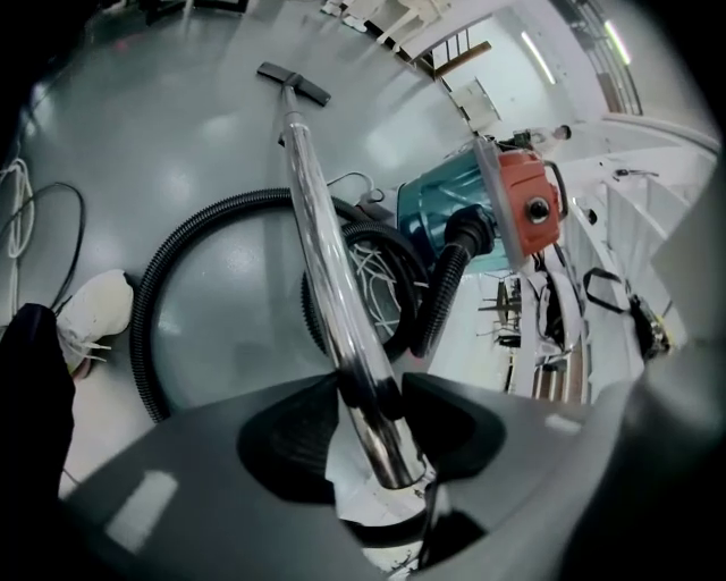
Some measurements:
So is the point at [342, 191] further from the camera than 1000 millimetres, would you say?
No

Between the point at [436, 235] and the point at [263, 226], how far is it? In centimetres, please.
About 35.5 centimetres apart.

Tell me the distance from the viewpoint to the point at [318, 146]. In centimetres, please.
It's roughly 38.4 centimetres from the lens.

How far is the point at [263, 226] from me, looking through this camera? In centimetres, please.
About 30.2 centimetres from the camera.

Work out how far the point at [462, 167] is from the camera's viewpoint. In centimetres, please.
26.7 centimetres from the camera.

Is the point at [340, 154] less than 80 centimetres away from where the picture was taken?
Yes

